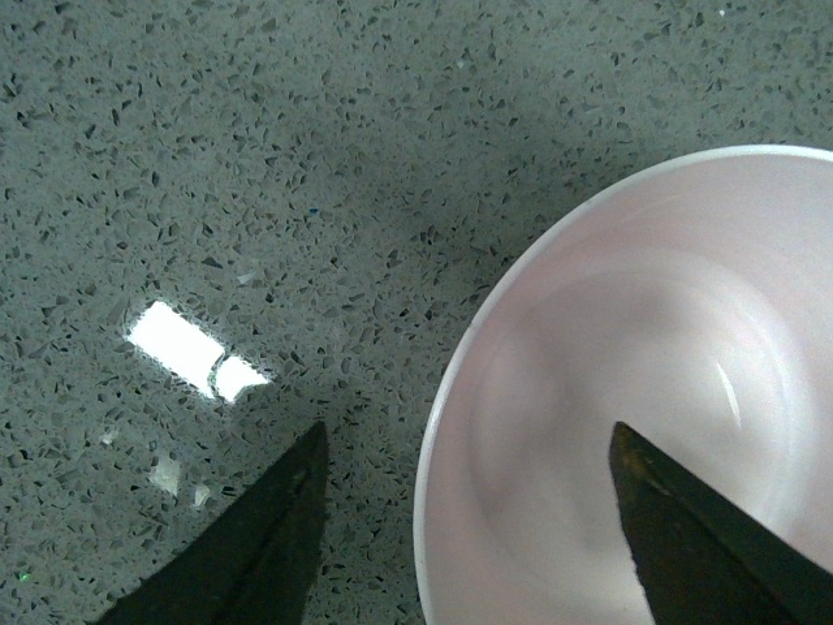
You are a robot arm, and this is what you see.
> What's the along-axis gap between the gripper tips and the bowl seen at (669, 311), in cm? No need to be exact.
4cm
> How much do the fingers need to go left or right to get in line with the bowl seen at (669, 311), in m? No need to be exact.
0.05m right
